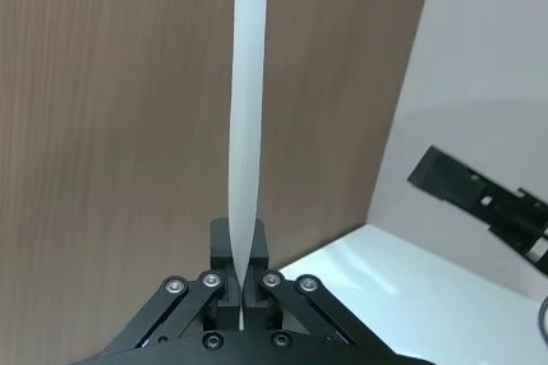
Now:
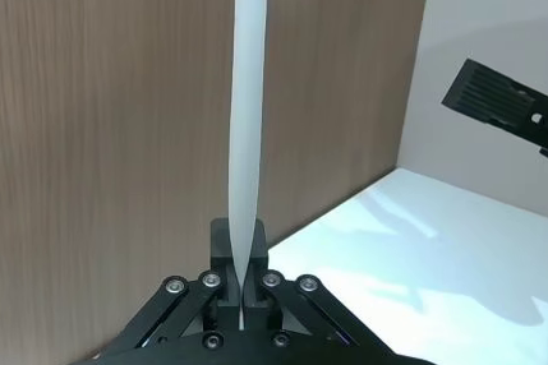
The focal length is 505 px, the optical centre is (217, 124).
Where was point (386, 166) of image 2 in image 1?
[356, 221]
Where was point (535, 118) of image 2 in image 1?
[486, 200]
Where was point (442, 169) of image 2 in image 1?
[408, 229]
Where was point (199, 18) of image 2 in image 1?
[196, 68]
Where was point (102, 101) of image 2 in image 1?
[99, 136]
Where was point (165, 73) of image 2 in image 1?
[159, 115]
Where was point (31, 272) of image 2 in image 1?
[10, 292]
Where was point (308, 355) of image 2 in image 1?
on the gripper
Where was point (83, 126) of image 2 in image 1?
[78, 158]
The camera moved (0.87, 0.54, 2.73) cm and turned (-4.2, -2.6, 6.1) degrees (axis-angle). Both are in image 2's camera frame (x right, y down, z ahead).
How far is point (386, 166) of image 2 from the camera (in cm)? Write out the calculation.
In image 1: (356, 221)
Lens distortion: small
Corrected for the turn = (356, 221) rotated by (4.2, 2.6, -6.1) degrees = (387, 168)
Disparity in y = 168 - 166 = 2 px, too small to triangulate
Depth by eye ≈ 78.5 cm
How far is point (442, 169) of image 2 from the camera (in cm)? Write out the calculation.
In image 1: (408, 229)
Lens distortion: small
Corrected for the turn = (408, 229) rotated by (4.2, 2.6, -6.1) degrees = (441, 170)
Disparity in x = 441 - 442 = -1 px, too small to triangulate
Depth by eye ≈ 76.3 cm
